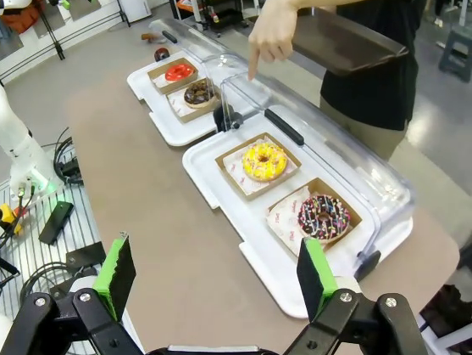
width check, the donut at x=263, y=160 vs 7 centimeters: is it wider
Yep.
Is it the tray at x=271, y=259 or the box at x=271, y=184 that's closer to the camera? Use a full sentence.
Looking at the tray at x=271, y=259 and the box at x=271, y=184, what sits nearer the lens is the tray.
